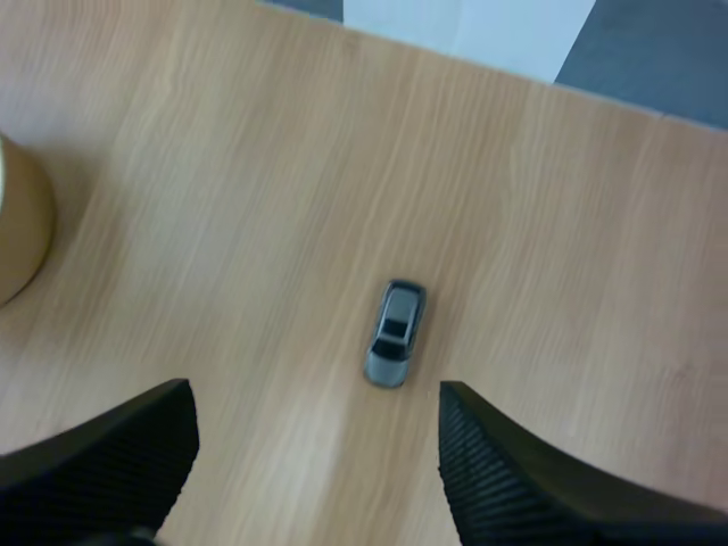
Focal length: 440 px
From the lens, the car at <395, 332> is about 10.5 inches away.
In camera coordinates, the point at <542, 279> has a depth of 11.4 inches.
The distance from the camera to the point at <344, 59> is 12.4 inches.
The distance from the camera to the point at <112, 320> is 11.5 inches.
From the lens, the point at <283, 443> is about 10.9 inches away.
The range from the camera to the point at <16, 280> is 11.0 inches.
